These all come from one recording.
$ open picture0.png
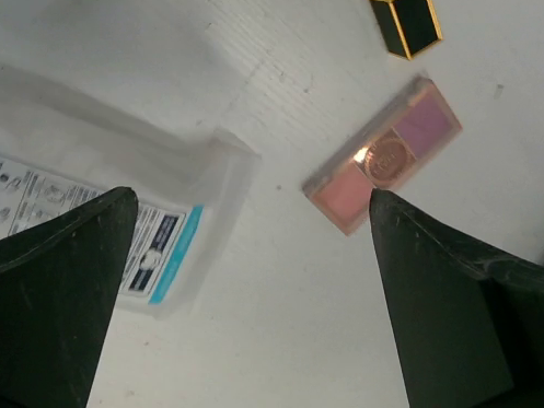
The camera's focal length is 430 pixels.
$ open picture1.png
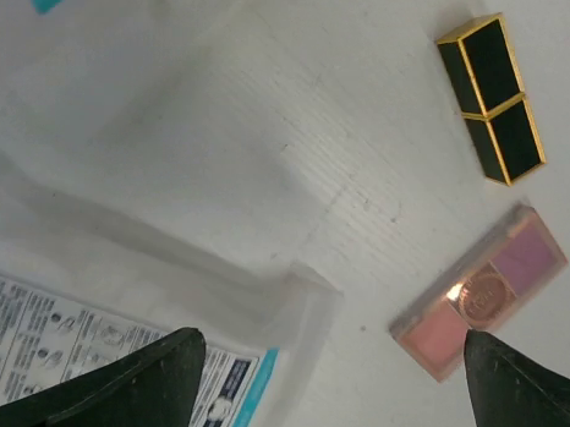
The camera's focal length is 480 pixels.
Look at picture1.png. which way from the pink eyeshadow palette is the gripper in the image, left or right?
Left.
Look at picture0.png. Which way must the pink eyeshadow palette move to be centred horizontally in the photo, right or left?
Left.
